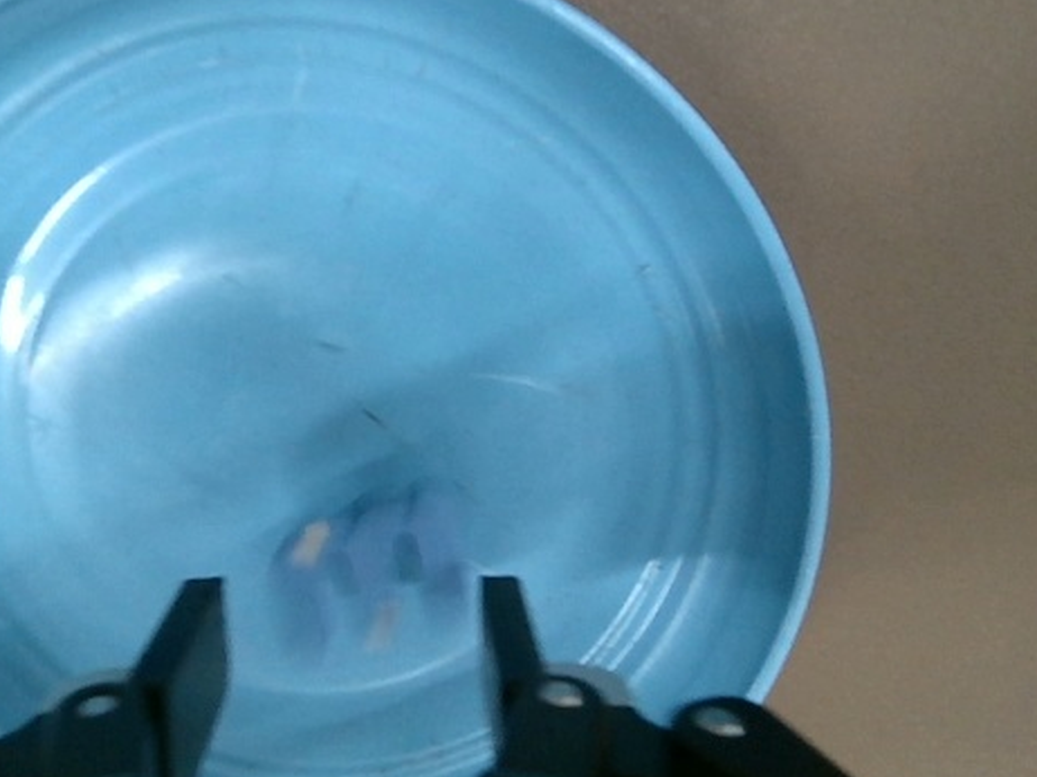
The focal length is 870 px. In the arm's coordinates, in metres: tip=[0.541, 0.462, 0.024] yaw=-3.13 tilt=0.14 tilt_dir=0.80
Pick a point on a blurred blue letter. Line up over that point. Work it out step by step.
Blurred blue letter: pixel (369, 578)
Spot straight below the gripper: (365, 564)
Offset right in the picture ≈ 0.001 m
Offset up in the picture ≈ -0.004 m
Picture right, in the arm's axes = (cos(yaw), sin(yaw)) = (cos(-3.13), sin(-3.13)) = (-1.000, -0.012)
Picture up, in the arm's axes = (-sin(yaw), cos(yaw)) = (0.012, -1.000)
Move = offset right × picture right + offset up × picture up = 0.001 × (-1.000, -0.012) + (-0.004) × (0.012, -1.000) = (-0.001, 0.004) m
Goal = tip + move = (0.541, 0.462) + (-0.001, 0.004) = (0.540, 0.466) m
Distance to move = √((-0.001)² + 0.004²) = 0.004 m
Lined up already (within 0.02 m)? 0.004 < 0.02, so yes
